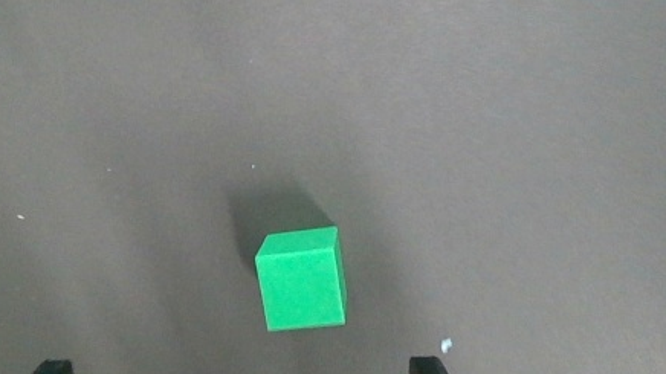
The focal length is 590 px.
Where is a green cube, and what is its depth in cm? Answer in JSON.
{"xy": [298, 261], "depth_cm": 25.0}
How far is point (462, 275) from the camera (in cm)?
28.1
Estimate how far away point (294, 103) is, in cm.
27.6
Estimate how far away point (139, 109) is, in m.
0.285
